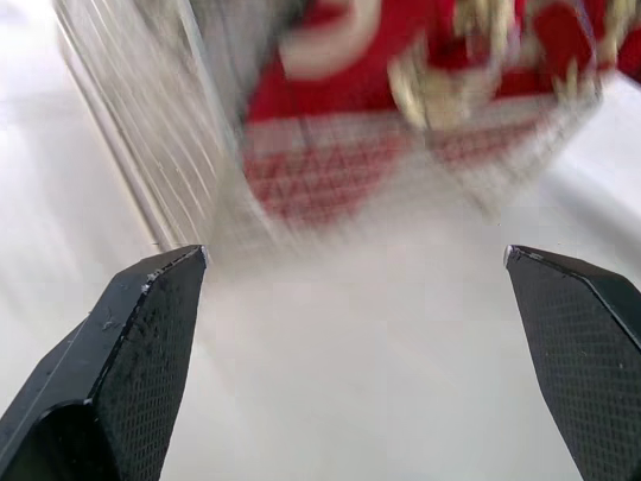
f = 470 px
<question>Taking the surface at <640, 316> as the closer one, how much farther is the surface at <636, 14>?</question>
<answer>approximately 122mm</answer>
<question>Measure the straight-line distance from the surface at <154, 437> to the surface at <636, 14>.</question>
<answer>approximately 229mm</answer>
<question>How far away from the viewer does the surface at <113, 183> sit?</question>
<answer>approximately 206mm</answer>
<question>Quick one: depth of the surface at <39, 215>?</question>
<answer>approximately 188mm</answer>
